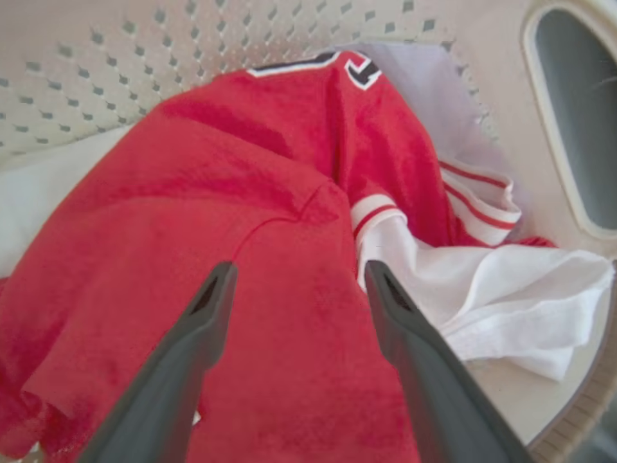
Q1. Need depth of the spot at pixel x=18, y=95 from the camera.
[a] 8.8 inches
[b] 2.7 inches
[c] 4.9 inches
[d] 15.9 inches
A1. [c]

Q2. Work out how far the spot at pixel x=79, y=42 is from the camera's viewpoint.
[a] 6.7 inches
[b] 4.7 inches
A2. [b]

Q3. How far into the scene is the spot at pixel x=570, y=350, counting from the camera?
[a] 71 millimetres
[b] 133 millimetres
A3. [b]

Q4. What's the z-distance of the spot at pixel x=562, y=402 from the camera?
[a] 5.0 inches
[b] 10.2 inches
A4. [a]

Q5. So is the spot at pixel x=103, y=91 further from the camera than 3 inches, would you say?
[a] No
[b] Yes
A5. [b]

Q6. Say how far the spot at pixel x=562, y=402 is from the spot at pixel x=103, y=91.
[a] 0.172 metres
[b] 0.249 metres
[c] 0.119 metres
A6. [b]

